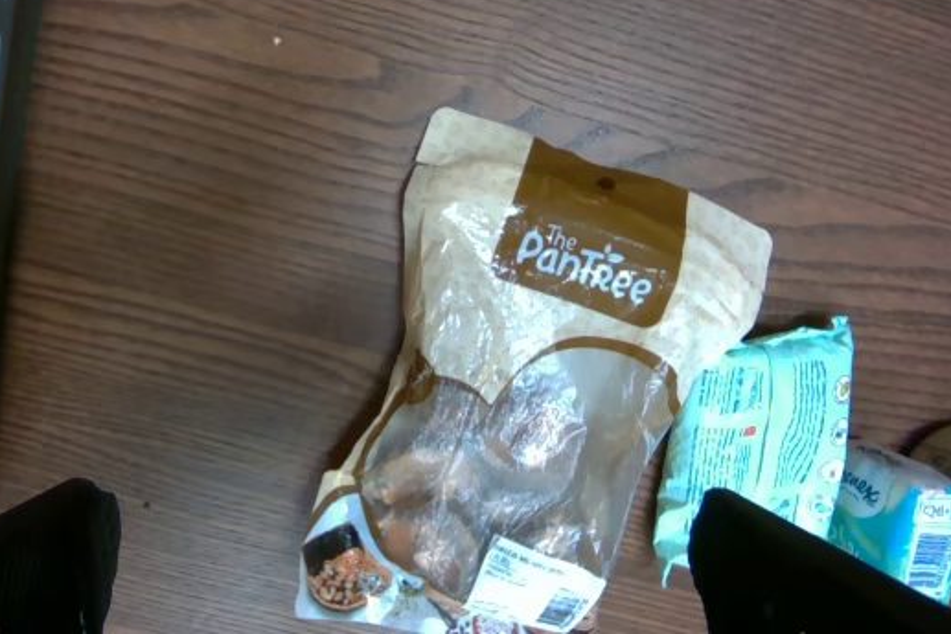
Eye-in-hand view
**Question:** How far must I push the gripper forward so the fingertips line up with the white label at [536, 590]? Use a full sentence.
**Answer:** The approach depth from the fingertips to the white label at [536, 590] is about 100 mm.

**Question:** Please find the distance between the teal packet at [760, 423] and the gripper's fingertips. Use a full sentence.
**Answer:** The distance separating the teal packet at [760, 423] from the fingertips is 223 mm.

**Question:** In the left-right direction, how far is the white label at [536, 590] from the fingers? Use a full sentence.
**Answer:** For the fingers to line up with the white label at [536, 590], the hand should shift 59 mm right.

**Question:** Sideways, where's the tan-and-brown snack pouch at [585, 274] compared to the fingertips? Use a full sentence.
**Answer:** The arm's lateral step to align the jaws with the tan-and-brown snack pouch at [585, 274] is 74 mm right.

**Question:** how far till the fingertips are even with the tan-and-brown snack pouch at [585, 274]
Use a full sentence.
**Answer:** Along the gripper's pointing direction, the tan-and-brown snack pouch at [585, 274] lies ahead of the fingertips by 143 mm.

**Question:** Need the vertical delta between the gripper's pointing axis and the white label at [536, 590] in end-effector coordinates. Use a full sentence.
**Answer:** In the tool frame, the white label at [536, 590]'s up/down displacement from the approach line is 144 mm down.

